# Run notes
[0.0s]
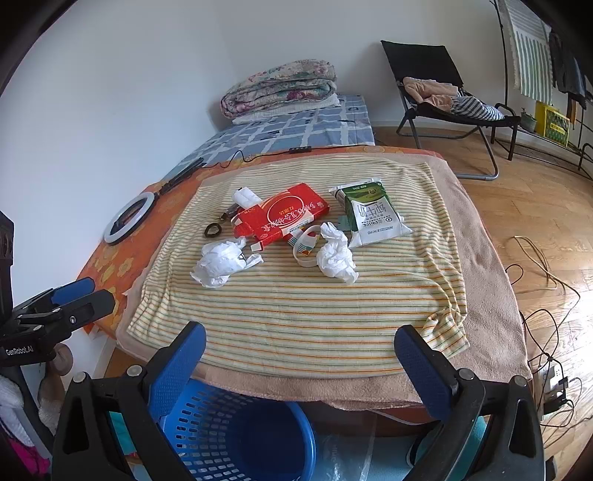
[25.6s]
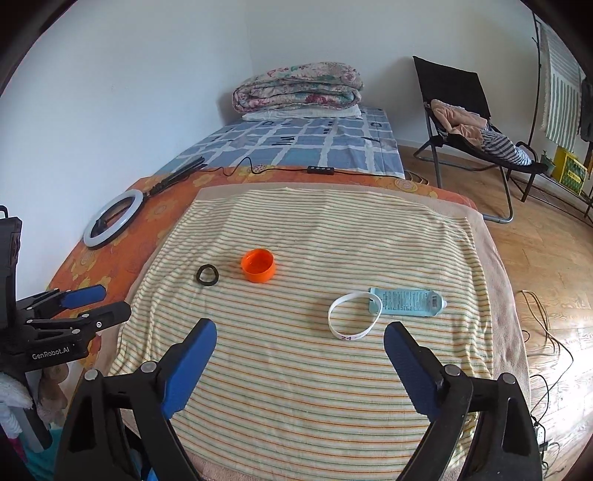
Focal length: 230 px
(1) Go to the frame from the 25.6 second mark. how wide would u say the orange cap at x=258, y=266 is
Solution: It's about 4.8 cm across.
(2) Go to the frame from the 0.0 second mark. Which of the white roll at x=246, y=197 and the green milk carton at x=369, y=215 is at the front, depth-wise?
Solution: The green milk carton is nearer.
